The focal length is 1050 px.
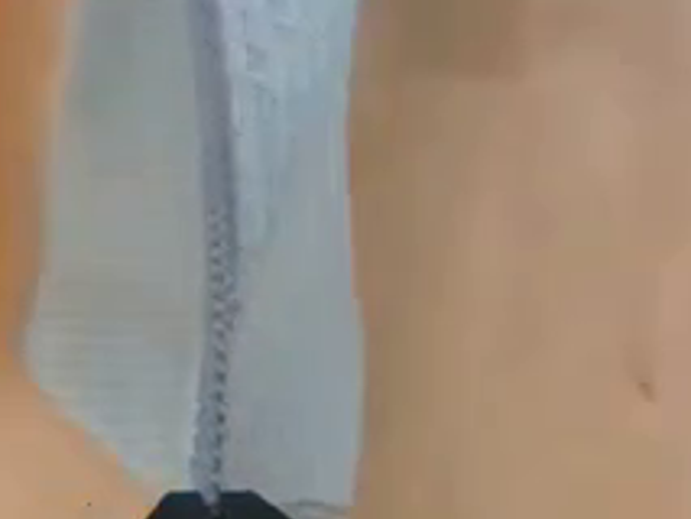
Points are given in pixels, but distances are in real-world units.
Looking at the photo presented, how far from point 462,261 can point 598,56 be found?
89 millimetres

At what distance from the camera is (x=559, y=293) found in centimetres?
39.2

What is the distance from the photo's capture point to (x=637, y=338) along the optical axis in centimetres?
38.7

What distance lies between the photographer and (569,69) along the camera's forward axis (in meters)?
0.416

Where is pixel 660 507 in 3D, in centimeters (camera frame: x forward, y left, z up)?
(37.0, -10.1, -8.3)

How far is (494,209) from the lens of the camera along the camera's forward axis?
40.2 centimetres

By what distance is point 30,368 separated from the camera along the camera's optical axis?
0.391 metres

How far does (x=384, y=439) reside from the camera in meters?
0.379

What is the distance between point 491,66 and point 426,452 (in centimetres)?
14.5

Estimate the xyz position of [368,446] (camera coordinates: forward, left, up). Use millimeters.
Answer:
(378, -7, -66)

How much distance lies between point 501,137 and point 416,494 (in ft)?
0.437

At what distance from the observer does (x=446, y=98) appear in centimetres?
41.5

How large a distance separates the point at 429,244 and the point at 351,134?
52 millimetres

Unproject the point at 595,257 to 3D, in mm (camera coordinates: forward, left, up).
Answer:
(396, -83, -1)

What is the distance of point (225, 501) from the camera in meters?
0.101

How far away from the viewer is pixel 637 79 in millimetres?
414
